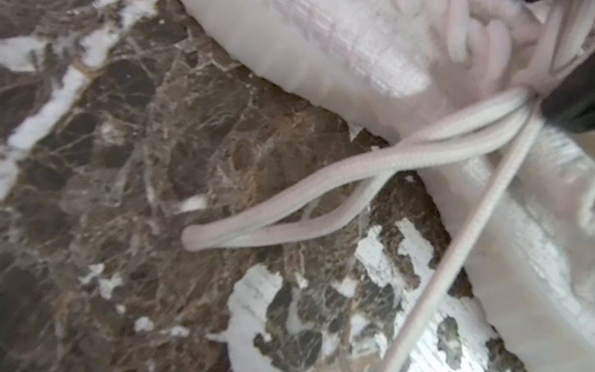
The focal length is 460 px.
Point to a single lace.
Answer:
[442,271]

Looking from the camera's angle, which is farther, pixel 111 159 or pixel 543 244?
pixel 111 159

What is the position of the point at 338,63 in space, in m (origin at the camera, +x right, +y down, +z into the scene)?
(0.011, -0.028, 0.115)

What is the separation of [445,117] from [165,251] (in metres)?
0.079

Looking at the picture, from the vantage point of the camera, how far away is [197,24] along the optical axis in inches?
5.51

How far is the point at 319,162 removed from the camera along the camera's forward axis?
14.1 cm

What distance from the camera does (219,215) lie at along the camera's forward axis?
0.132 metres

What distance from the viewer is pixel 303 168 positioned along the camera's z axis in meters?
0.140

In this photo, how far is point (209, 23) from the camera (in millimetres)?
130

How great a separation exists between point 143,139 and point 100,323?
4.5 centimetres

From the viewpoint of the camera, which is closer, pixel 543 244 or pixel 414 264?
pixel 543 244

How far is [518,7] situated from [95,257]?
0.122 metres

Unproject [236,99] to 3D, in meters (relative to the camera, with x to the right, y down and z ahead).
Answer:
(-0.017, -0.024, 0.139)

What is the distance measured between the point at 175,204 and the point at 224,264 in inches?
0.79

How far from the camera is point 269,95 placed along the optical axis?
0.464ft

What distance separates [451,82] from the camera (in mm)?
109

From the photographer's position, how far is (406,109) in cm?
11.2
